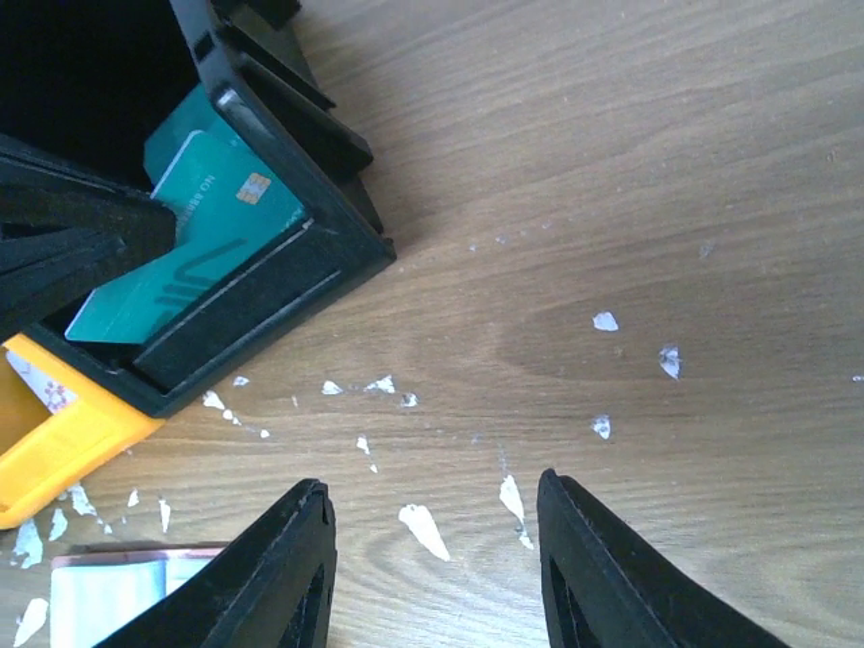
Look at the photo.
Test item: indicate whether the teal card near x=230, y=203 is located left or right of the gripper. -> Left.
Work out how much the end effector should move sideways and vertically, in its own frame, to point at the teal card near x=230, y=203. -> Left: 0.067 meters; up: 0.032 meters.
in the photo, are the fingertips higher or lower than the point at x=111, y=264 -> Lower.
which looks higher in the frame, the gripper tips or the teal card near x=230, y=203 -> The teal card near x=230, y=203.
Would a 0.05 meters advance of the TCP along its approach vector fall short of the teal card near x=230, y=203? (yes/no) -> Yes.
